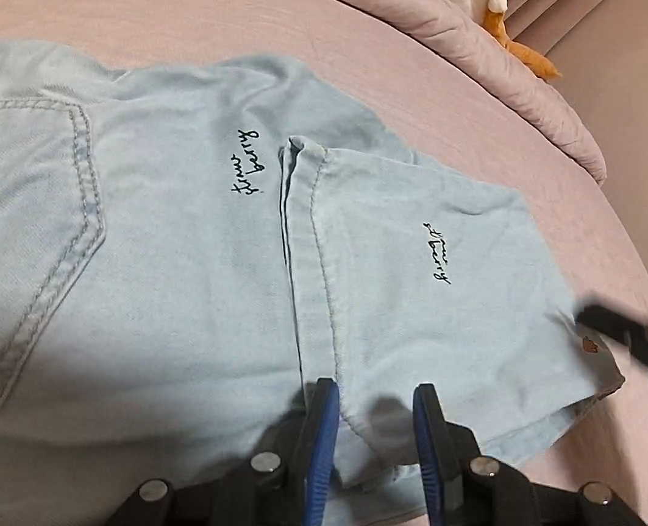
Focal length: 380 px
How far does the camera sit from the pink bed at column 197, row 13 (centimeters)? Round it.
about 22 centimeters

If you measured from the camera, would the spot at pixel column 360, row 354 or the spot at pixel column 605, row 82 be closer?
the spot at pixel column 360, row 354

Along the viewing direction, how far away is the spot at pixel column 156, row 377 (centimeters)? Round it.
about 9 centimeters

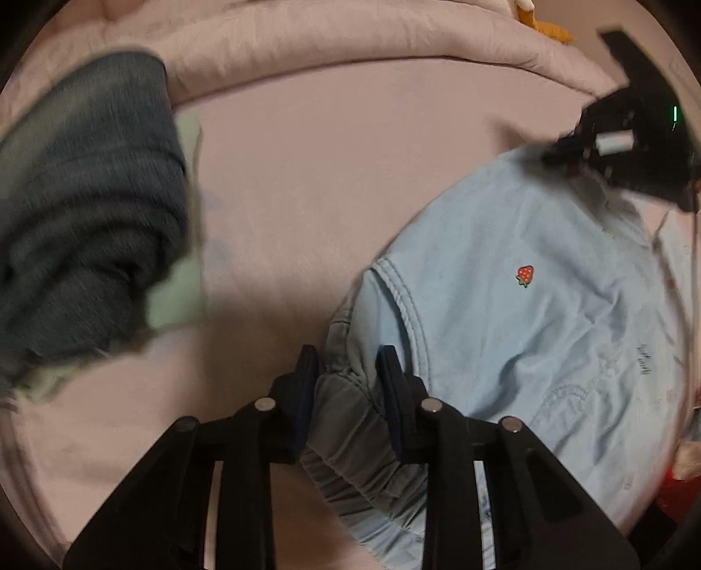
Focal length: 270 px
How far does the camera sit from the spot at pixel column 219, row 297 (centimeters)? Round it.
about 14 centimeters

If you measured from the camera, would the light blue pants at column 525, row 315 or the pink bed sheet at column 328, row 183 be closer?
the light blue pants

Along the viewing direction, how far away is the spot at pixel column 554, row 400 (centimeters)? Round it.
about 13 centimeters

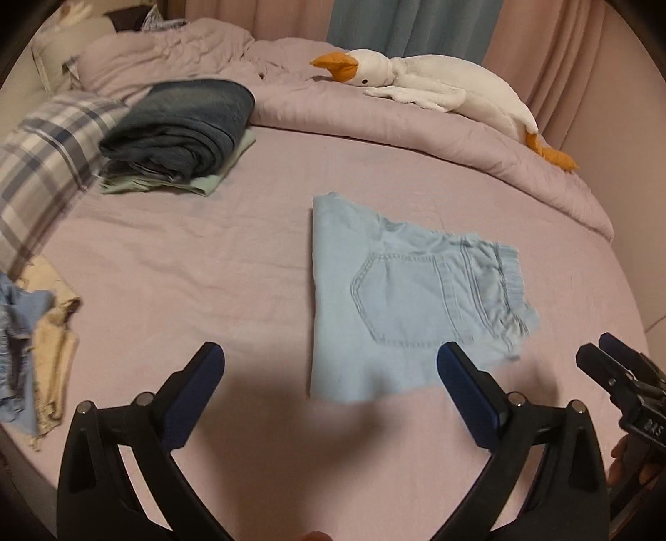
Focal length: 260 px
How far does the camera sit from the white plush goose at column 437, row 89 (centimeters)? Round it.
about 51 centimeters

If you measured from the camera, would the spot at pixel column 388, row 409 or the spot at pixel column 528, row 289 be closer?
the spot at pixel column 388, row 409

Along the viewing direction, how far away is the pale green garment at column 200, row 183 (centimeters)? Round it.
about 30 centimeters

